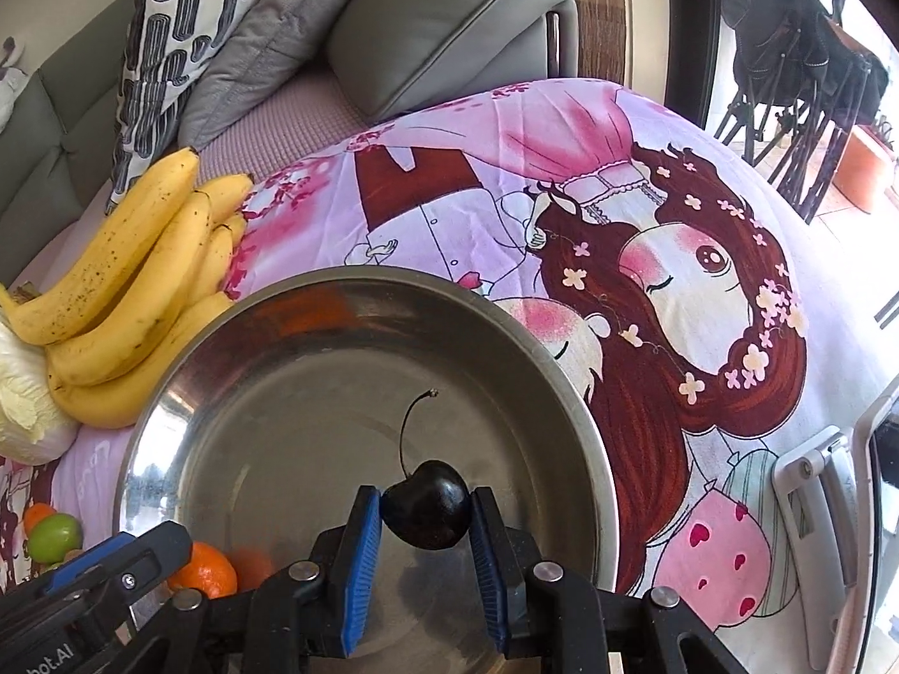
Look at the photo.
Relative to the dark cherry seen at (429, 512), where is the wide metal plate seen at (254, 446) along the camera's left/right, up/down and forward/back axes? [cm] left 8.9 cm, up 0.7 cm, forward 8.1 cm
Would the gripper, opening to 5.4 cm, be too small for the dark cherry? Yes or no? no
